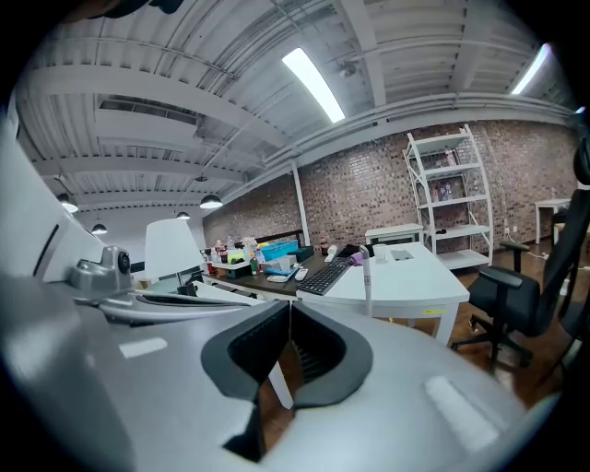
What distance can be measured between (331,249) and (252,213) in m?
3.174

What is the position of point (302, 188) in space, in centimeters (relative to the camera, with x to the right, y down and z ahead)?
(18.5, -95.5, 288.1)

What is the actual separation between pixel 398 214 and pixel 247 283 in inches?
96.88

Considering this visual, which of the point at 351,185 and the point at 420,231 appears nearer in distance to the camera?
the point at 420,231

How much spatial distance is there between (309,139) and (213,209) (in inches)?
170.20

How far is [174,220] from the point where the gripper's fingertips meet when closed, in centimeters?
47.9

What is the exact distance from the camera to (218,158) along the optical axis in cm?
269.7

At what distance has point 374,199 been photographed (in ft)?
7.172

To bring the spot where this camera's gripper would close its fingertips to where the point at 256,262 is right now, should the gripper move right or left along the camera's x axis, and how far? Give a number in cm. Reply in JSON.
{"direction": "left", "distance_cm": 25.6}

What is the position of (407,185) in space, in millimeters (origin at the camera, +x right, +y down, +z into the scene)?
(1896, -791, 1870)

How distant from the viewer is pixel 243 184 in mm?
3728

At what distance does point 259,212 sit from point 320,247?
188.2cm

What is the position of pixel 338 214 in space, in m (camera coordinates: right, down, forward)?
(0.845, -0.357, 2.545)

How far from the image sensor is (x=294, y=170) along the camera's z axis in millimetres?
2784

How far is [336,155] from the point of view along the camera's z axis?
2.422m

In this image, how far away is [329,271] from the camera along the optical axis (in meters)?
0.657

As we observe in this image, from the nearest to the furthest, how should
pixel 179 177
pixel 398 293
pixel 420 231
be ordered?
pixel 398 293
pixel 420 231
pixel 179 177

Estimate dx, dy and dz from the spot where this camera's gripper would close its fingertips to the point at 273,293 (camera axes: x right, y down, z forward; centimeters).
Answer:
(-9.6, 24.7, 54.6)

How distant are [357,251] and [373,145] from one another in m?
2.258

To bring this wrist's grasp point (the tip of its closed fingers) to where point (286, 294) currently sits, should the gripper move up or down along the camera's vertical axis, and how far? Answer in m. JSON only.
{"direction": "down", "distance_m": 0.227}

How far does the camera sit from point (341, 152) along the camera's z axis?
2368 mm

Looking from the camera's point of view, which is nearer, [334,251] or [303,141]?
[334,251]

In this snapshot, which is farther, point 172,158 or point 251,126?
point 172,158

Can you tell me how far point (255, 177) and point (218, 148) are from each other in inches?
53.63

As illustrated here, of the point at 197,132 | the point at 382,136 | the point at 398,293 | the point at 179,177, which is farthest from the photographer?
the point at 179,177

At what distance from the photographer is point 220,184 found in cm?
408.8

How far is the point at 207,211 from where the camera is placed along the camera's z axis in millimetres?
4963
